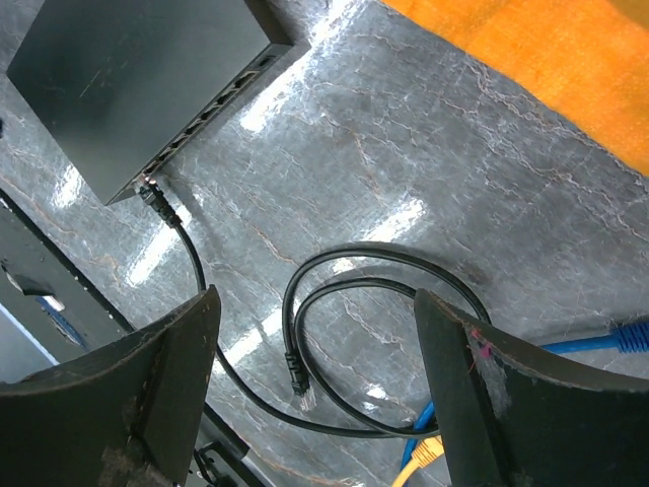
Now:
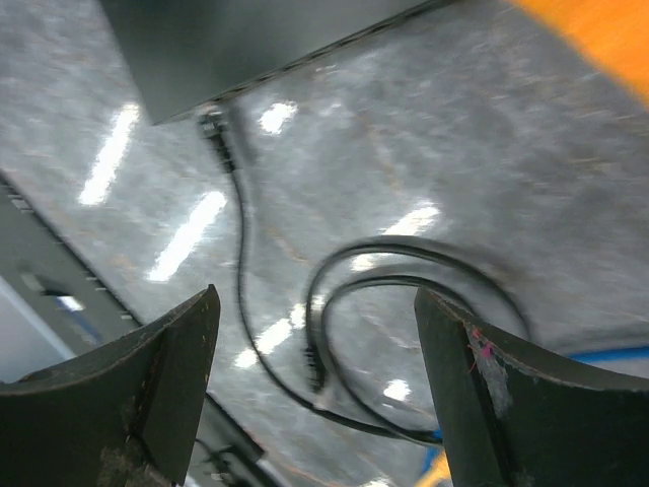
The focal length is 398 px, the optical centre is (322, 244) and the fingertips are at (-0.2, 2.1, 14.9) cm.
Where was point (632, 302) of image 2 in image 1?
[588, 298]
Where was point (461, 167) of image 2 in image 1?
[439, 174]
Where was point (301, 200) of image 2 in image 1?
[288, 203]
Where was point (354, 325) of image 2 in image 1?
[336, 321]
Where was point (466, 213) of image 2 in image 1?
[442, 216]
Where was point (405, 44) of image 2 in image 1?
[386, 60]
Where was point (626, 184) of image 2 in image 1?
[583, 191]
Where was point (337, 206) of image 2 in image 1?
[322, 209]
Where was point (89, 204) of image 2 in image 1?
[75, 203]
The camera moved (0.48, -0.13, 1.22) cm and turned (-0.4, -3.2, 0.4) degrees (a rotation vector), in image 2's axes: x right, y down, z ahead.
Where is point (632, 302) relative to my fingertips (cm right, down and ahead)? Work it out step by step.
Match in image 1: (588, 298)
Lens distortion: small
Without the rotation = (588, 298) rotated by (0.4, 3.2, -0.4) degrees = (622, 295)
Disparity in x = 622 - 632 = -10 px
Pixels from centre = 622 - 322 = 300 px
Depth = (focal length × move right - pixels from centre × move ahead) / disparity = (398 × 0.48 - 300 × 1.22) / (-10) = (191.04 - 366) / (-10) = -174.96 / (-10) = 17.5 cm
Right of the camera ≈ 13.8 cm
Down from the camera ≈ 2.6 cm
Offset = (right, down, depth) - fingertips = (13.8, 2.6, 17.5) - (-0.2, 2.1, 14.9) = (14.0, 0.5, 2.6) cm
Would the fingertips close on that exact spot? no
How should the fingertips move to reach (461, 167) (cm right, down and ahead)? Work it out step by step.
Match in image 1: (439, 174)
Lens distortion: small
Without the rotation = (439, 174) rotated by (0.4, 3.2, -0.4) degrees = (463, 169)
Disparity in x = 463 - 461 = 2 px, too small to triangulate
Depth ≈ 18.3 cm
Right of the camera = (x - centre x) × depth / focal length = (461 - 322) × 18.3 / 398 = 6.4 cm
Down from the camera = (y - centre y) × depth / focal length = (167 - 244) × 18.3 / 398 = -3.5 cm
Offset = (right, down, depth) - fingertips = (6.4, -3.5, 18.3) - (-0.2, 2.1, 14.9) = (6.6, -5.6, 3.4) cm
Would the fingertips close on that exact spot? no
